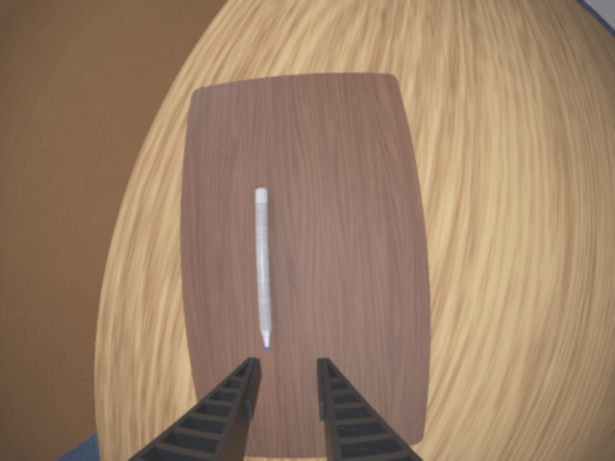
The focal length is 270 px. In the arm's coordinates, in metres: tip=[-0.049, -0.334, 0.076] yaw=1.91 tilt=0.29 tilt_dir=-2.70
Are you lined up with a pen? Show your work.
Pen: at (262, 265)
Where the gripper would land: (296, 337)
Error right in the image: about -0.023 m
Error up in the image: about 0.057 m
Image right, in the arm's axes = (cos(yaw), sin(yaw)) = (cos(1.91), sin(1.91)) = (-0.333, 0.943)
Image up, in the arm's axes = (-sin(yaw), cos(yaw)) = (-0.943, -0.333)
Move = error right * image right + error up * image up = -0.023 * (-0.333, 0.943) + 0.057 * (-0.943, -0.333) = (-0.046, -0.041) m
Target = tip + move = (-0.049, -0.334) + (-0.046, -0.041) = (-0.095, -0.375) m
Distance to move = sqrt((-0.046)^2 + (-0.041)^2) = 0.062 m
Lined up (within 0.02 m)? 0.062 >= 0.02, so no
